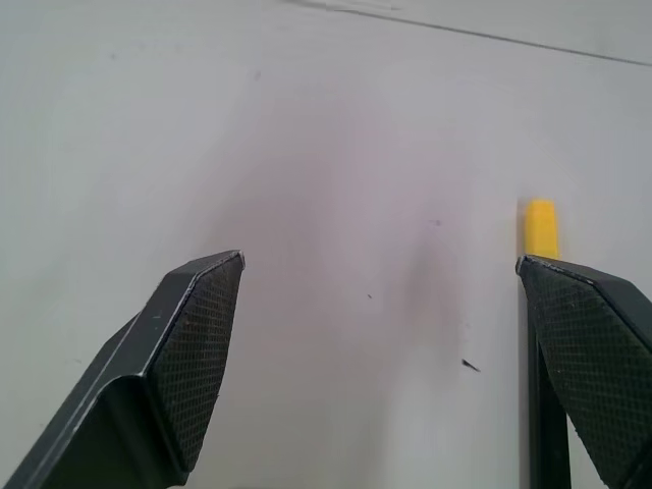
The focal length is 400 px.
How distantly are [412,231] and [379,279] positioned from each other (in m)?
0.03

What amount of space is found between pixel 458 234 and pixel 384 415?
0.08 m

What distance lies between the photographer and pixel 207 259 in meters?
0.10

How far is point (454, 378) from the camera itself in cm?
13.9

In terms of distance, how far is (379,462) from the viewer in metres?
0.12

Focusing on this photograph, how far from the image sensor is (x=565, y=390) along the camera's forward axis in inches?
3.15

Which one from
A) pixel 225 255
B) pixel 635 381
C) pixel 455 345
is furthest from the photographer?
pixel 455 345

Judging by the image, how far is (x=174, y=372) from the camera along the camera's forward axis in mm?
63

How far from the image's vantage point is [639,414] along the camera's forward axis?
0.06m

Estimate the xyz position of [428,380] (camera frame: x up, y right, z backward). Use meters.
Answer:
(-0.047, 0.037, -0.138)

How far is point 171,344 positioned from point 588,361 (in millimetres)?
74

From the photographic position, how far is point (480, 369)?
140 millimetres

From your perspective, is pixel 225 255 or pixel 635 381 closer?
pixel 635 381

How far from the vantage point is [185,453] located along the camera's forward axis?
2.62 inches

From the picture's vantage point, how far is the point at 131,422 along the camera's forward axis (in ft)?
0.19

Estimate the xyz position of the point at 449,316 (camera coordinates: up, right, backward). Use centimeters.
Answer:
(-2.7, 4.8, -14.9)

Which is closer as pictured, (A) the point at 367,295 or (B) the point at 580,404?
(B) the point at 580,404

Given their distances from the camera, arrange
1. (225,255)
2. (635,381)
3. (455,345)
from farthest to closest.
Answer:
(455,345) → (225,255) → (635,381)

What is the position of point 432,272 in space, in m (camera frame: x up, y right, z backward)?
(-0.011, 0.044, -0.157)

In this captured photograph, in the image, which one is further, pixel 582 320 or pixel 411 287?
pixel 411 287

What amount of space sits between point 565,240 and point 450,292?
0.186ft

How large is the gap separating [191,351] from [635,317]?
0.07m

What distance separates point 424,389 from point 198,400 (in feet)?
0.29
